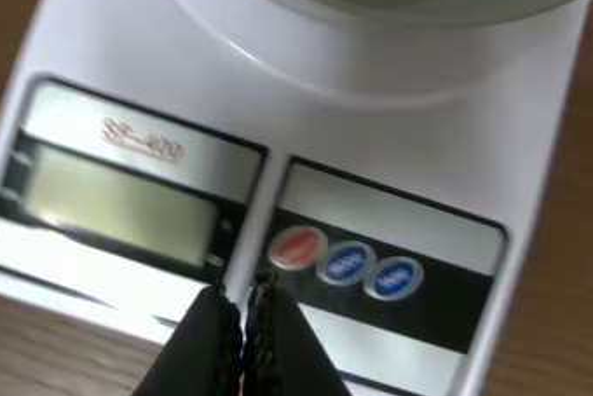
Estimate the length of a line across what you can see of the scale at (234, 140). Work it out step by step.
True size ~ 15.1 cm
Edges: (25, 40), (534, 216)
Size in the image = sqrt((534 - 25)**2 + (216 - 40)**2) = 539 px
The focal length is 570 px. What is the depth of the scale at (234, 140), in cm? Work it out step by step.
Distance = focal length * true size / size in the image = 570 * 15.1 / 539 = 16.0 cm
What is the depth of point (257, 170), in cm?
15.8
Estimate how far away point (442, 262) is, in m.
0.160
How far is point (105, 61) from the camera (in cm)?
15.6
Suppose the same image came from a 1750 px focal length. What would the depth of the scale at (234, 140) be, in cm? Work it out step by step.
Distance = focal length * true size / size in the image = 1750 * 15.1 / 539 = 49.0 cm
